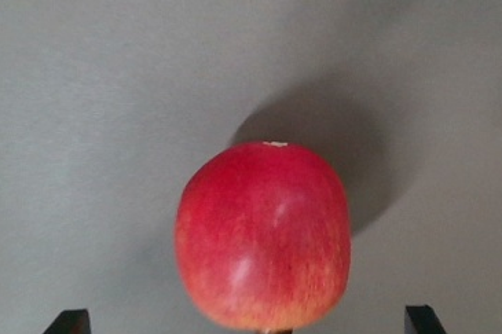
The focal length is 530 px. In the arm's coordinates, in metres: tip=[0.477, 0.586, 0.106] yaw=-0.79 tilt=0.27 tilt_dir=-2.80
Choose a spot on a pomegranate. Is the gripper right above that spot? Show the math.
Pomegranate: pixel (263, 227)
Spot straight below the gripper: (261, 264)
Gap right in the picture ≈ 0.001 m
Gap up in the picture ≈ 0.011 m
Picture right, in the arm's axes = (cos(yaw), sin(yaw)) = (cos(-0.79), sin(-0.79)) = (0.704, -0.710)
Picture up, in the arm's axes = (-sin(yaw), cos(yaw)) = (0.710, 0.704)
Move = gap right × picture right + gap up × picture up = 0.001 × (0.704, -0.710) + 0.011 × (0.710, 0.704) = (0.009, 0.007) m
New position = tip + move = (0.477, 0.586) + (0.009, 0.007) = (0.486, 0.593) m
Length of the move = √(0.009² + 0.007²) = 0.011 m
Lined up (within 0.02 m)? 0.011 < 0.02, so yes
